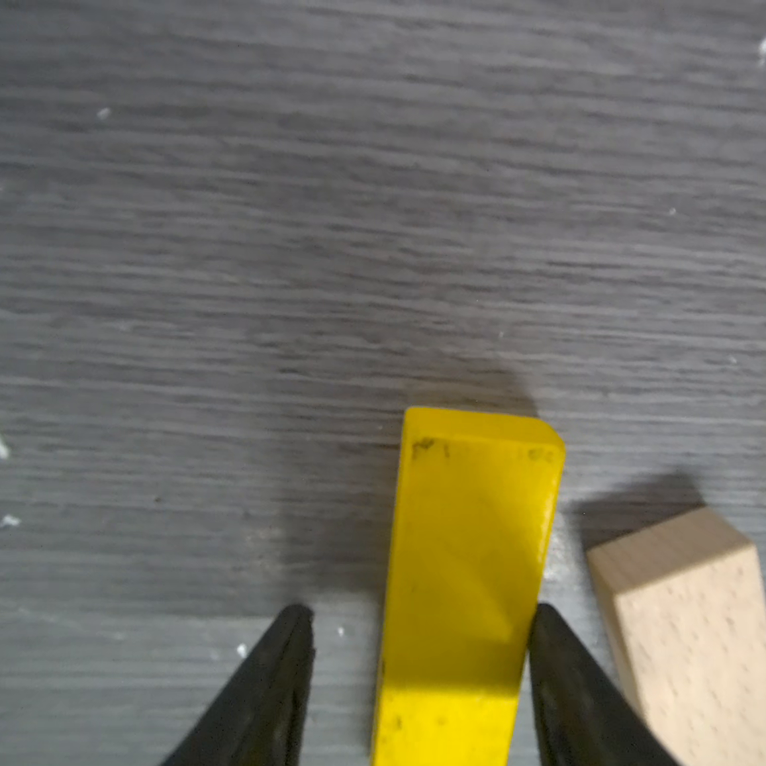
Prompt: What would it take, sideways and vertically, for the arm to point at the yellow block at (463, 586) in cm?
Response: right: 0.9 / up: 2.3

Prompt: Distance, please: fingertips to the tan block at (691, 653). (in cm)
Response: 5.5

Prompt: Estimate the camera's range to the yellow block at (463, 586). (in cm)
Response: 7.7

